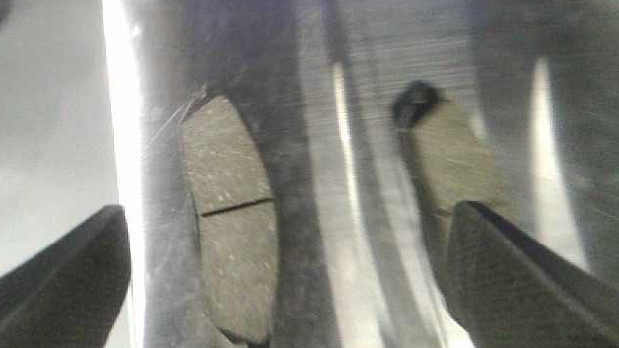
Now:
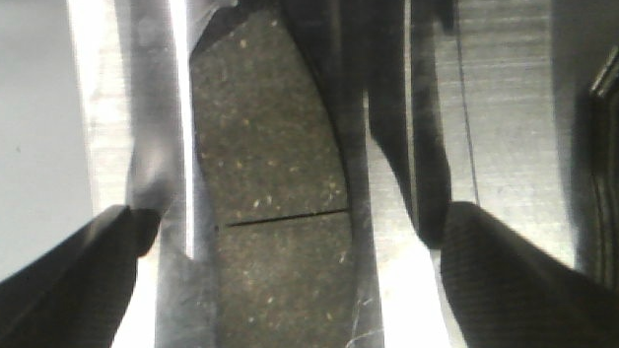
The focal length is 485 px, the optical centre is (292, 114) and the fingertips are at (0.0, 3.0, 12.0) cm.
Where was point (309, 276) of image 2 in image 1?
[254, 240]
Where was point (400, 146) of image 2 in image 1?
[301, 165]
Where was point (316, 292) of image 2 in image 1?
[258, 249]
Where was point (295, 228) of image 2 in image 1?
[243, 211]
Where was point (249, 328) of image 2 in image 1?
[220, 278]
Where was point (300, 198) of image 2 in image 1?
[245, 193]
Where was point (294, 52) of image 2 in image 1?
[236, 114]
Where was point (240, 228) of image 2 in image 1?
[211, 214]
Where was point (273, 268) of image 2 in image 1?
[232, 237]
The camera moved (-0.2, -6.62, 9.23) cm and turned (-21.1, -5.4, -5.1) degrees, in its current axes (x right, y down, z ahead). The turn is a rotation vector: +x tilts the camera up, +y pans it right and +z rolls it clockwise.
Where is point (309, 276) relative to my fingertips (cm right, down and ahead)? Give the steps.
Match in image 1: (254, 240)
Lens distortion: small
Without the rotation = (254, 240) rotated by (21.1, 5.4, 5.1) degrees = (298, 57)
Parallax in y = 57 − 276 = -219 px
Pixels from centre = 57 − 114 = -57 px
Depth = (focal length × move down − pixels from centre × move ahead) / parallax = (485 × (-6.62) − (-57) × 9.23) / (-219) = (-3210.7 − (-526.11)) / (-219) = -2684.59 / (-219) = 12.3 cm
Right of the camera = (x − centre x) × depth / focal length = (309 − 292) × 12.3 / 485 = 0.4 cm
Down from the camera = (y − centre y) × depth / focal length = (276 − 114) × 12.3 / 485 = 4.1 cm
From the fingertips = (right, down, depth) − fingertips = (0.4, 4.1, 12.3) − (0.0, 3.0, 12.0) = (0.4, 1.1, 0.3) cm
Between the fingers? maybe
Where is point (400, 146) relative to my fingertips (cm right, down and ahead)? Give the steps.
Match in image 1: (301, 165)
Lens distortion: small
Without the rotation = (301, 165) rotated by (21.1, 5.4, 5.1) degrees = (352, -14)
Parallax in y = -14 − 146 = -160 px
Pixels from centre = -14 − 114 = -128 px
Depth = (focal length × move down − pixels from centre × move ahead) / parallax = (485 × (-6.62) − (-128) × 9.23) / (-160) = (-3210.7 − (-1181.44)) / (-160) = -2029.26 / (-160) = 12.7 cm
Right of the camera = (x − centre x) × depth / focal length = (400 − 292) × 12.7 / 485 = 2.8 cm
Down from the camera = (y − centre y) × depth / focal length = (146 − 114) × 12.7 / 485 = 0.8 cm
From the fingertips = (right, down, depth) − fingertips = (2.8, 0.8, 12.7) − (0.0, 3.0, 12.0) = (2.8, -2.2, 0.7) cm
Between the fingers? no
